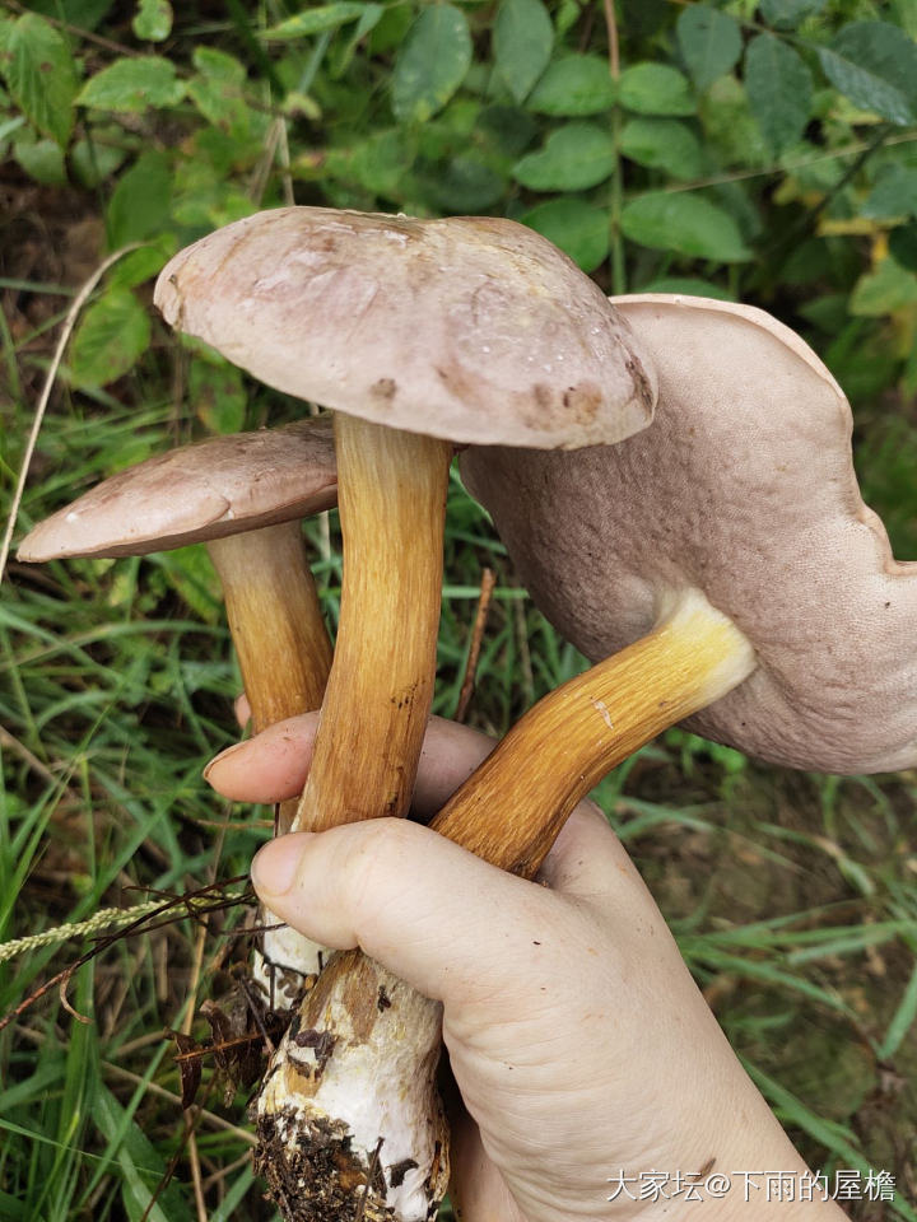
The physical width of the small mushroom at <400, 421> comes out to 10.3 cm.
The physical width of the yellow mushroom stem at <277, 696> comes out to 1.7 cm.
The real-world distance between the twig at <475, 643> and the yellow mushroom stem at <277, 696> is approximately 5.5 cm.
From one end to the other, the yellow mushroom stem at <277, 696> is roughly 11.4 cm.
